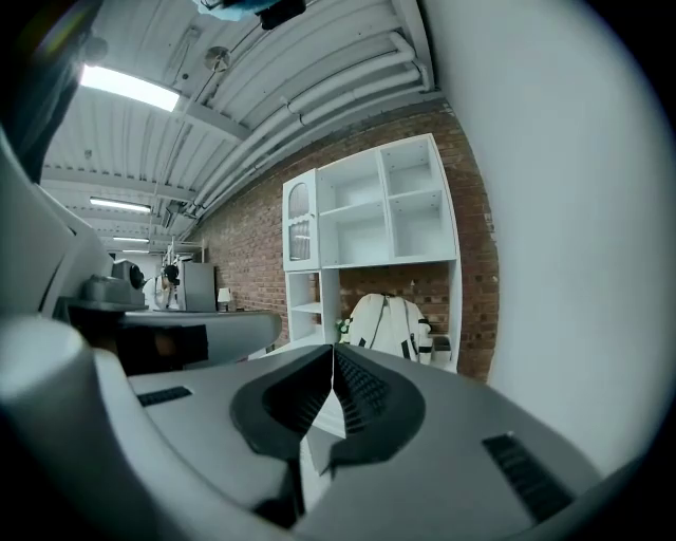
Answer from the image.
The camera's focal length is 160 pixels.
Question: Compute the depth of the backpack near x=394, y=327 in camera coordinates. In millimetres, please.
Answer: It's roughly 633 millimetres from the lens.

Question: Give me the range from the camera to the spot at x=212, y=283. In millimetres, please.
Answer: Around 2242 millimetres.

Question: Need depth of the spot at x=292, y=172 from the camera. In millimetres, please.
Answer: Roughly 1496 millimetres.

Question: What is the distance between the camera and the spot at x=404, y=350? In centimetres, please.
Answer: About 55.4 centimetres from the camera.

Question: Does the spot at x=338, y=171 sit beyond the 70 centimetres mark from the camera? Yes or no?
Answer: Yes.

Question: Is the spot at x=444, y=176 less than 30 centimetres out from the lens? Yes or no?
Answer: No.

